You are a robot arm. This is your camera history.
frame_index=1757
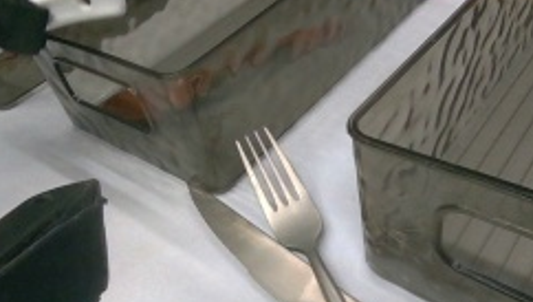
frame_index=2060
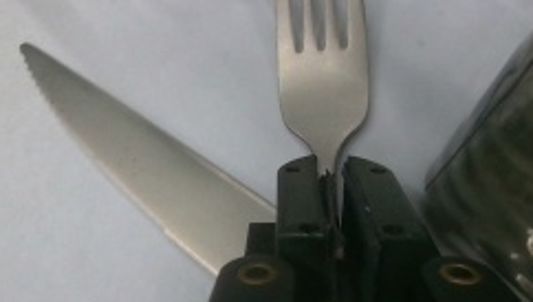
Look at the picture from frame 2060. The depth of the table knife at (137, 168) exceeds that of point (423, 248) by 2.1 inches.
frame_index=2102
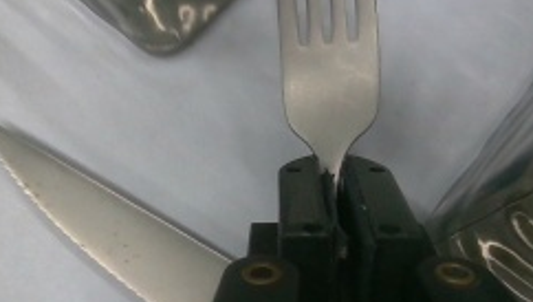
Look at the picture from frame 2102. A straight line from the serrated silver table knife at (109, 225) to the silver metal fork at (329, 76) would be 2.7 inches long.
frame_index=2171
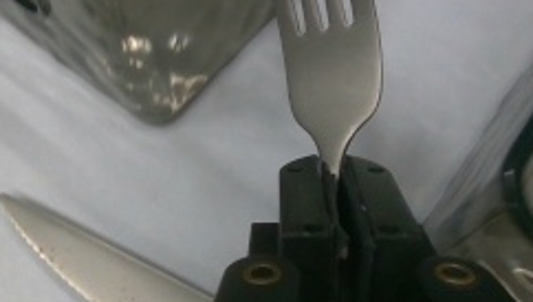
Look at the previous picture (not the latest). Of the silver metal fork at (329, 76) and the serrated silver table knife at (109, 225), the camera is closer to the silver metal fork.
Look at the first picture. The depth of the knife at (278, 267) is 8.3 inches.
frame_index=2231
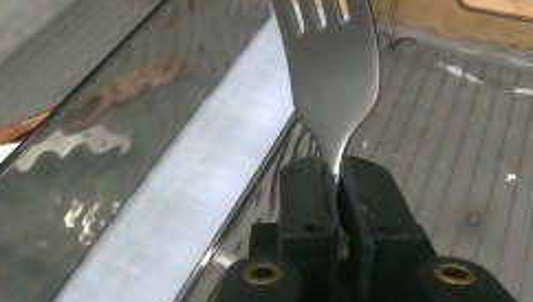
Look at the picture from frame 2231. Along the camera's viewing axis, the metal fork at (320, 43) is 4.1 inches out.
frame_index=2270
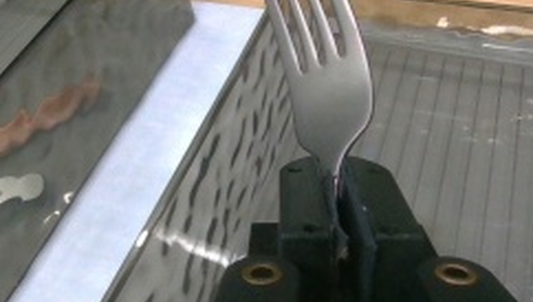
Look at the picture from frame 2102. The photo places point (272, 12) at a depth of 5.9 inches.
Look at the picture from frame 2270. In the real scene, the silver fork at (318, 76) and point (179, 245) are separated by 3.1 inches, point to point.
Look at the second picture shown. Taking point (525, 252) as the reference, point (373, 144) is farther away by 1.2 inches.
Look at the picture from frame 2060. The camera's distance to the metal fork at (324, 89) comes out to 4.5 inches.
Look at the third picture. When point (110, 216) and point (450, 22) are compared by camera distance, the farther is point (450, 22).
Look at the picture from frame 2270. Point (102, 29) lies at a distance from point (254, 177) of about 4.0 inches.
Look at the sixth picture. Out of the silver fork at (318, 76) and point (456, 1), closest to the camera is the silver fork at (318, 76).
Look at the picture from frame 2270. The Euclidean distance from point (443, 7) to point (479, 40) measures 1.1 inches.
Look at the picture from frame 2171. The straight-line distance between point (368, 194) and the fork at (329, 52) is 1.3 inches.
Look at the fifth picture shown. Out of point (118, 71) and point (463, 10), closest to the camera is point (118, 71).
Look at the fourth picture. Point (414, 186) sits 6.1 inches from the camera.
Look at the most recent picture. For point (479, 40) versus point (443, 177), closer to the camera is point (443, 177).
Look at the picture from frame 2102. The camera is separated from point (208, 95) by 5.5 inches.
